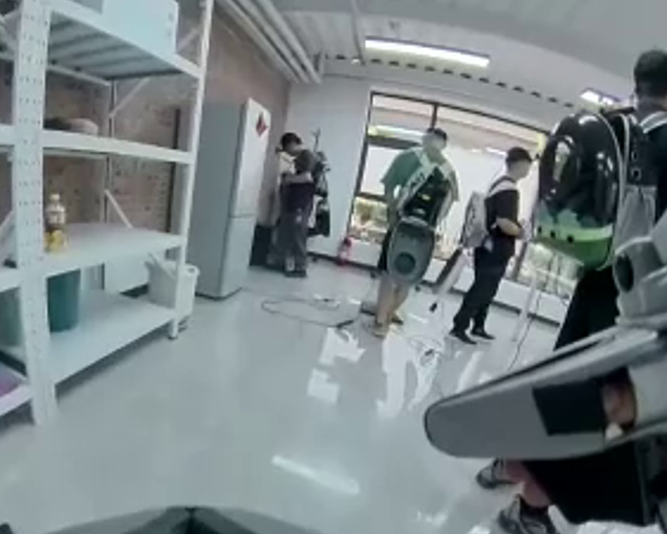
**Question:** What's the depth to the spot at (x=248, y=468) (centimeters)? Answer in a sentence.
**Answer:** The camera sees the spot at (x=248, y=468) at a depth of 103.9 centimeters.

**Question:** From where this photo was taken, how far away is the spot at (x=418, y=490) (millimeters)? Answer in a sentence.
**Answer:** Looking through the camera, the spot at (x=418, y=490) is about 1198 millimeters away.

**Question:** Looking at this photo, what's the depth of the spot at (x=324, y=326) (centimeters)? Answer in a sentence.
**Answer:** In this image, the depth of the spot at (x=324, y=326) is roughly 261.7 centimeters.

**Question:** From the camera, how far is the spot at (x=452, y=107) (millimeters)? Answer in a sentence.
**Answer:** In camera coordinates, the spot at (x=452, y=107) has a depth of 5293 millimeters.

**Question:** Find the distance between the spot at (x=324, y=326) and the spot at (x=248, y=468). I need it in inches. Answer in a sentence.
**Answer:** distance from the spot at (x=324, y=326) to the spot at (x=248, y=468) is roughly 63.3 inches

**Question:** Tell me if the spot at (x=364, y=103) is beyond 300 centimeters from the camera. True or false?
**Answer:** True

